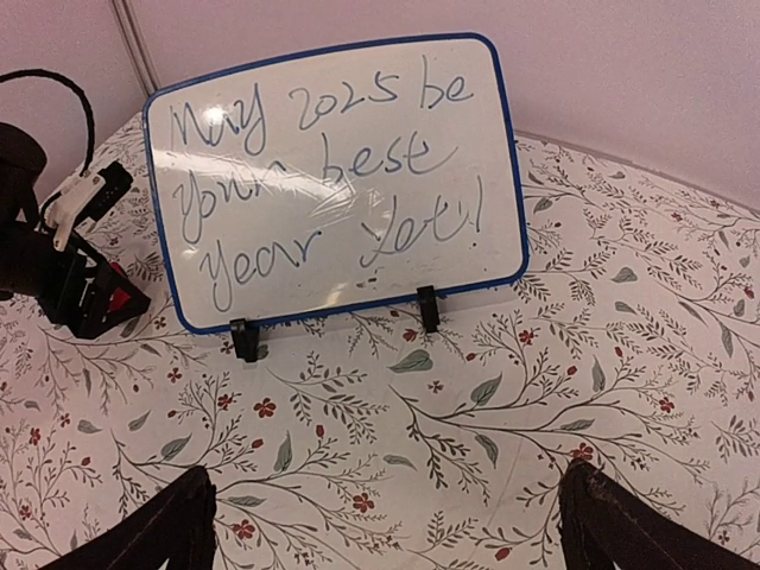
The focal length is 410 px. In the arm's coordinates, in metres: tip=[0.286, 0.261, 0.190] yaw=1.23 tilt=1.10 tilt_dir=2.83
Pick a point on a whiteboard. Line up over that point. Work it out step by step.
Whiteboard: at (339, 178)
Where the gripper would land: (405, 527)
Error right in the picture: about -0.038 m
Error up in the picture: about 0.232 m
Picture right, in the arm's axes = (cos(yaw), sin(yaw)) = (cos(1.23), sin(1.23)) = (0.334, 0.942)
Picture up, in the arm's axes = (-sin(yaw), cos(yaw)) = (-0.942, 0.334)
Move = error right * picture right + error up * picture up = -0.038 * (0.334, 0.942) + 0.232 * (-0.942, 0.334) = (-0.231, 0.042) m
Target = tip + move = (0.286, 0.261) + (-0.231, 0.042) = (0.055, 0.303) m
Length of the move = sqrt((-0.231)^2 + 0.042^2) = 0.235 m
Lined up already (within 0.02 m)? 0.235 >= 0.02, so no
